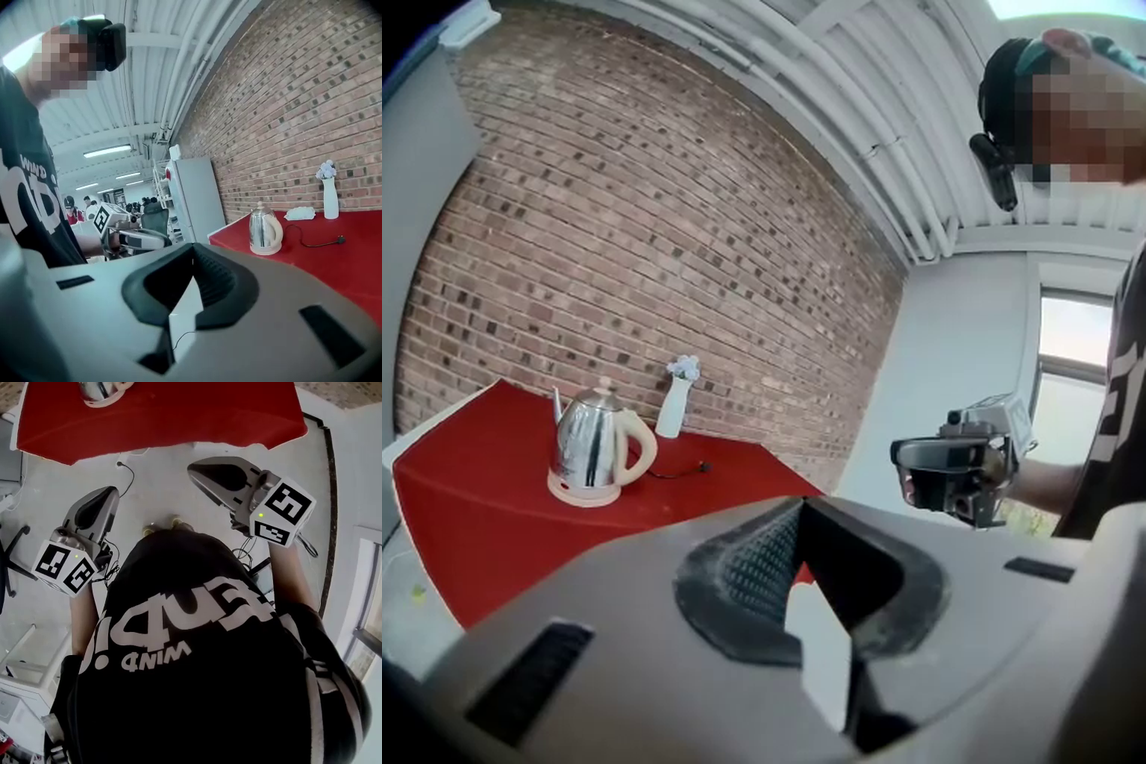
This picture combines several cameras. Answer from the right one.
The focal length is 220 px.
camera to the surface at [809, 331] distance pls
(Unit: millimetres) The surface at [809, 331] sits about 1290 mm away.
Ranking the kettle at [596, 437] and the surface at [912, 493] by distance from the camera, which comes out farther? The kettle at [596, 437] sits farther back.
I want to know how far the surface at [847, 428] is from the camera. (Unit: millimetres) 1661 mm or so.
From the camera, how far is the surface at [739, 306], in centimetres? It's 104.7 cm away.
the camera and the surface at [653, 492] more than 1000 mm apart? No.
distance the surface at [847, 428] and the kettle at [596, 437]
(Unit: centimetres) 162.6 cm or so.
